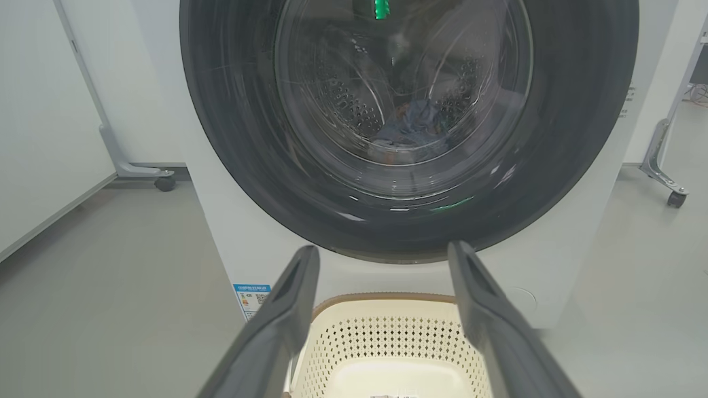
pixel (x=210, y=63) camera range = 34.1 cm.
camera-nearest of pixel (x=421, y=342) and pixel (x=299, y=3) = Pixel (x=299, y=3).
pixel (x=504, y=149) observed depth = 37.9 cm.
further back: pixel (x=633, y=113) or pixel (x=245, y=265) = Pixel (x=245, y=265).
